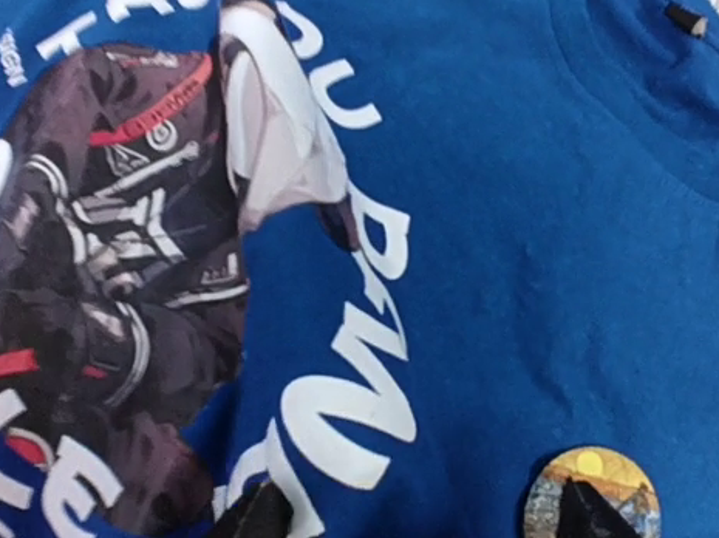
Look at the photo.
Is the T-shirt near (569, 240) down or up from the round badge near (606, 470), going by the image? Up
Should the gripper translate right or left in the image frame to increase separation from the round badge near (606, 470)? Left
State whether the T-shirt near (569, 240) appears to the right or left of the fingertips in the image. Right
